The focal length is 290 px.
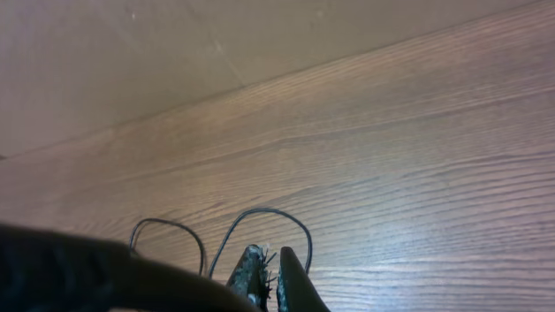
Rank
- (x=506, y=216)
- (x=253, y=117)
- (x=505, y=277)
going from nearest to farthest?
(x=505, y=277) < (x=506, y=216) < (x=253, y=117)

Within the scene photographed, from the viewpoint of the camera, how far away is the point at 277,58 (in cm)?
56.1

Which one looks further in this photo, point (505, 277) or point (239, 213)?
point (239, 213)

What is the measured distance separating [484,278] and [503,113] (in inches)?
9.09

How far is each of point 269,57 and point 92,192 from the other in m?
0.50

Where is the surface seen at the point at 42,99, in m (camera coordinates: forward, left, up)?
(0.647, 0.537, 0.130)

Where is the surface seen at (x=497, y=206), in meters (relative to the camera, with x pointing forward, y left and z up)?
(0.357, -0.276, -0.063)

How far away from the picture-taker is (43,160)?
0.79 meters

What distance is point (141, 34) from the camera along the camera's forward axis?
50.8 centimetres

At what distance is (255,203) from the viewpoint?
1.588 feet

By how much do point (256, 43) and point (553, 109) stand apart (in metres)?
0.46

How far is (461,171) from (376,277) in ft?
0.61

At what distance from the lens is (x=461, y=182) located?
15.13 inches

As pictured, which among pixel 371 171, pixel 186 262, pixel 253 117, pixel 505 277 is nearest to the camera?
pixel 505 277

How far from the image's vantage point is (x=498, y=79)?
1.408 feet

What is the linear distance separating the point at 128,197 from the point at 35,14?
0.36 metres

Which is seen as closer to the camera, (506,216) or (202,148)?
(506,216)

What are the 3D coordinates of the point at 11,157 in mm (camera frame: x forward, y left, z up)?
(858, 805, -5)

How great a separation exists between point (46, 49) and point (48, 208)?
15.00 inches

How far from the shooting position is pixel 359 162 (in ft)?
1.48

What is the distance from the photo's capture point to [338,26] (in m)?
0.50

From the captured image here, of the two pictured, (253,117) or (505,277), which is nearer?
(505,277)

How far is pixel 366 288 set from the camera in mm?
369
